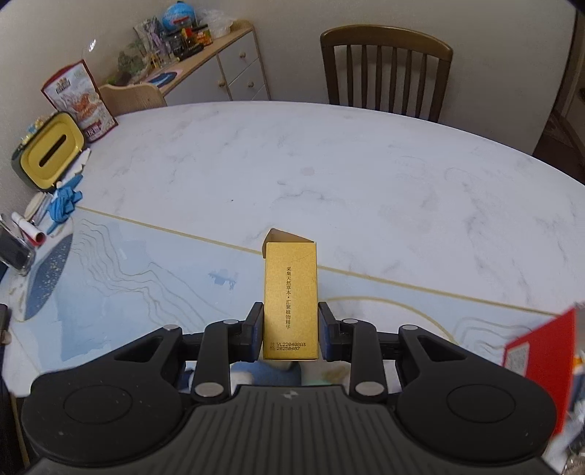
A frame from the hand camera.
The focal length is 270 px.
| camera depth of the spot at pixel (x=215, y=293) | 279 millimetres. |
| Euclidean distance the spot at pixel (x=215, y=293) to the spot at pixel (x=150, y=319) | 86 millimetres. |
| camera-to-spot at pixel (x=184, y=141) distance | 447 millimetres. |
